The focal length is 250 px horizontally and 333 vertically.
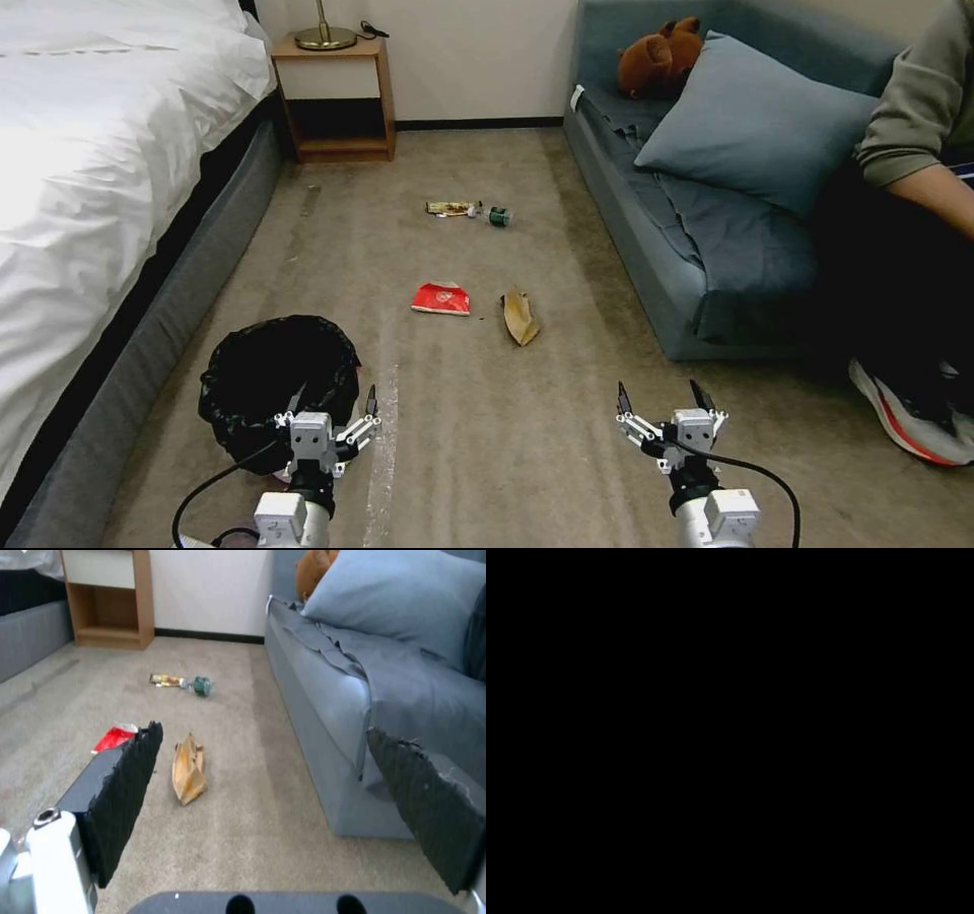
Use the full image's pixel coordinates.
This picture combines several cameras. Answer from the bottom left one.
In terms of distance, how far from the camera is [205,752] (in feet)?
2.74

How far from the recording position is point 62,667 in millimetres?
1246

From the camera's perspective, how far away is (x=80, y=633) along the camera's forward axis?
4.883 ft

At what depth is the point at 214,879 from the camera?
0.52 metres

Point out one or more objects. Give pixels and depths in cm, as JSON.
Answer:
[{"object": "tan paper scrap", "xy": [189, 770], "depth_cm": 67.6}, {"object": "red-white wrapper", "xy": [113, 736], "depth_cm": 77.4}, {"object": "small bottle", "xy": [201, 686], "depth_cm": 111.1}, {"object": "yellow-brown snack wrapper", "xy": [165, 681], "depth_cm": 120.3}]

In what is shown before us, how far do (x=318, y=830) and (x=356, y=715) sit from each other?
27.7 cm

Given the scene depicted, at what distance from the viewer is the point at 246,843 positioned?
1.924 feet

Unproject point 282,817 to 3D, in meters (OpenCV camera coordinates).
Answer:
(0.105, 0.167, 0.659)

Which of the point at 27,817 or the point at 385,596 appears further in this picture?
the point at 385,596

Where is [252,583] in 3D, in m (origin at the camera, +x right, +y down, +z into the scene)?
(0.066, -0.803, 1.748)

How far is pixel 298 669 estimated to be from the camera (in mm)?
756

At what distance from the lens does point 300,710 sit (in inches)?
31.81

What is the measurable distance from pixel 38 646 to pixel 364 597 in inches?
59.23

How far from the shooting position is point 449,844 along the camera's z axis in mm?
79

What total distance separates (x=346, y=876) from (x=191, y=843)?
353 mm

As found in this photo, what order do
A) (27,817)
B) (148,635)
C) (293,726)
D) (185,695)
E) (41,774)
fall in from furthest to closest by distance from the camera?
(148,635) > (185,695) > (293,726) > (41,774) > (27,817)

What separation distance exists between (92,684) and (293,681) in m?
0.91

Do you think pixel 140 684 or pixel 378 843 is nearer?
pixel 378 843
